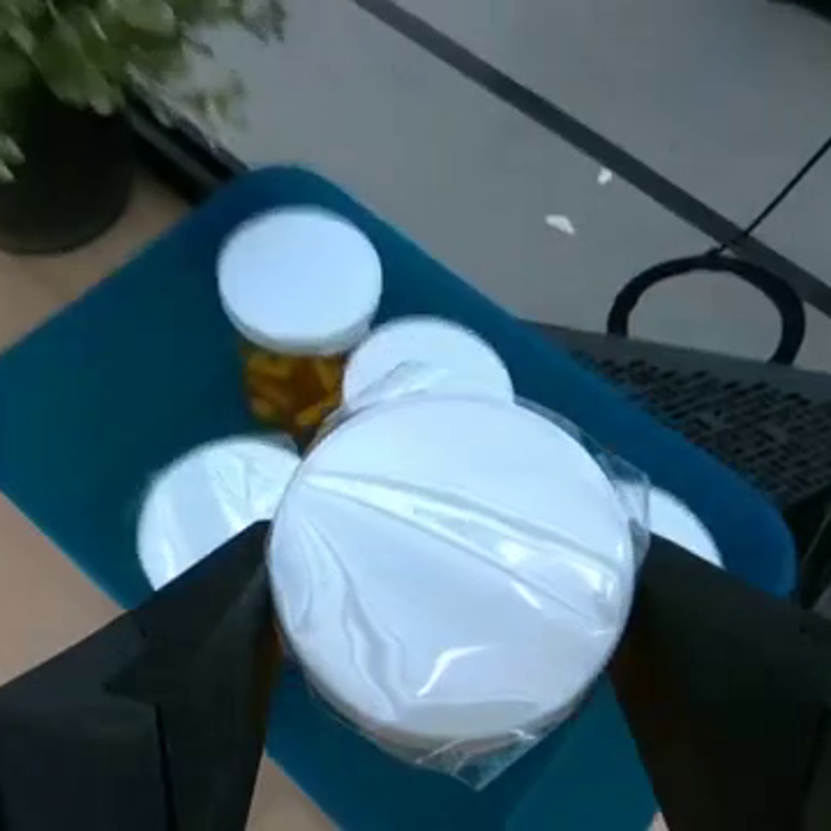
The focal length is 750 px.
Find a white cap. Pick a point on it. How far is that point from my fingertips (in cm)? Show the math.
Where the fingertips would meet: at (434, 546), depth: about 10.9 cm
White cap: at (298, 261), depth: about 20.6 cm
Ahead = object depth - fingertip depth = 20.6 - 10.9 = 9.7 cm
Right of the fingertips: about -2.8 cm
Down from the fingertips: about -6.1 cm
Total distance = sqrt(ahead^2 + right^2 + down^2) = sqrt(9.7^2 + (-2.8)^2 + (-6.1)^2) = 11.8 cm
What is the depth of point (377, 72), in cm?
158.8
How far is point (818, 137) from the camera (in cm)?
161.7
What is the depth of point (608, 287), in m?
1.376
